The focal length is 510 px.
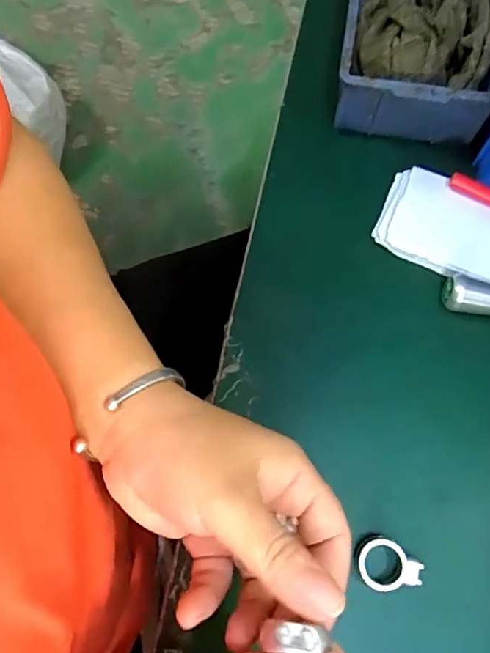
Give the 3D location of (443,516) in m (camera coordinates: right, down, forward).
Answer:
(0.108, 0.103, 0.279)

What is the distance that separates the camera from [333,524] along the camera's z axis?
0.703ft

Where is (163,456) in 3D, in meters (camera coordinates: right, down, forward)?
(-0.032, 0.051, 0.197)

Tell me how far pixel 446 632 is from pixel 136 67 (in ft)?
4.255

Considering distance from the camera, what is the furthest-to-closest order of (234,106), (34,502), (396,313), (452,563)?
(234,106) > (396,313) > (452,563) > (34,502)

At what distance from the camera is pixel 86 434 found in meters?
0.223

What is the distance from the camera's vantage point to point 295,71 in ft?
1.168

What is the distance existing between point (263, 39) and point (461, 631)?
124.0cm

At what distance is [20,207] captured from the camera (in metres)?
0.240

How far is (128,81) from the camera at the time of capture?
1221 mm

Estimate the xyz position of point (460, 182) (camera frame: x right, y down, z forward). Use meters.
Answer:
(0.129, -0.086, 0.311)

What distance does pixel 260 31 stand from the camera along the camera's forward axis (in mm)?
1193

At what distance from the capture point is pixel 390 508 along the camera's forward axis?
0.920 ft

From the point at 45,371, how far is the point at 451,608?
23.8 centimetres

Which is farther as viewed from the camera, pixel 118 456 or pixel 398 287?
pixel 398 287

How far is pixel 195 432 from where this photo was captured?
20.3 centimetres

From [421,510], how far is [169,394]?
160 millimetres

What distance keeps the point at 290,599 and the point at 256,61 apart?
1234 millimetres

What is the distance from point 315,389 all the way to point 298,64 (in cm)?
22.6

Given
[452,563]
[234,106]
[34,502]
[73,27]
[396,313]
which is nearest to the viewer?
[34,502]

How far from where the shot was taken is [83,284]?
9.47 inches

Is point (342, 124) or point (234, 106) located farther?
point (234, 106)

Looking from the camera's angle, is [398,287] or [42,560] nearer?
[42,560]
